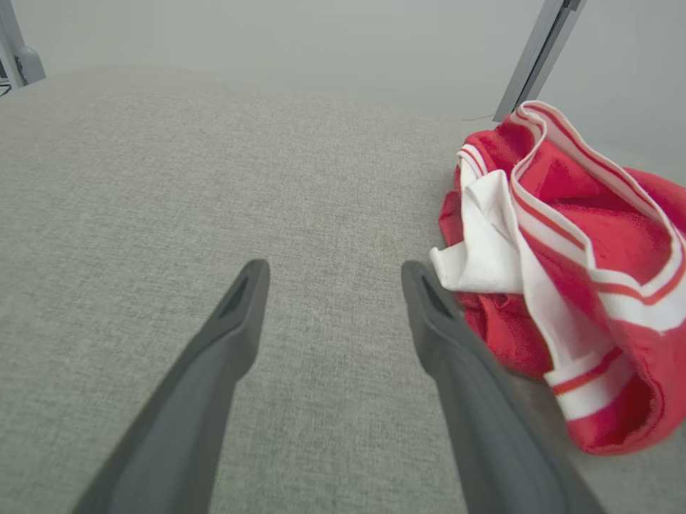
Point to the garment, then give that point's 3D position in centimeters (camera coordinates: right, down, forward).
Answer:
[619,285], at (9.4, 1.0, 11.6)

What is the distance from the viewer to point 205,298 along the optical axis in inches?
6.38

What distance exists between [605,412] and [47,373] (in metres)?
0.203

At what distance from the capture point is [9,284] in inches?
6.10

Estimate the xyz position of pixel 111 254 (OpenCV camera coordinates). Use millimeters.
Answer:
(-114, -1, 173)

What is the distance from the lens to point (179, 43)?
2.128ft

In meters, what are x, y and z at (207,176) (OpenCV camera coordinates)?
(-0.087, -0.052, 0.225)

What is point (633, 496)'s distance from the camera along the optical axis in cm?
13.1

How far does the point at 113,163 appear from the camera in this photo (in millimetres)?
226

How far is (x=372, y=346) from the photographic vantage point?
156 millimetres

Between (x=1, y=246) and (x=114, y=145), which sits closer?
(x=1, y=246)

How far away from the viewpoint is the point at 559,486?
50 millimetres

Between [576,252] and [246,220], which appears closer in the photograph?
[576,252]

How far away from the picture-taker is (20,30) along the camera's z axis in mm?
686

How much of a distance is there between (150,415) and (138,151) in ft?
0.752

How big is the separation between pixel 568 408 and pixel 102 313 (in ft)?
0.614

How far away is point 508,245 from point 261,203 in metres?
0.139

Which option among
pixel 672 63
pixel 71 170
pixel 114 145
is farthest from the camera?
pixel 672 63
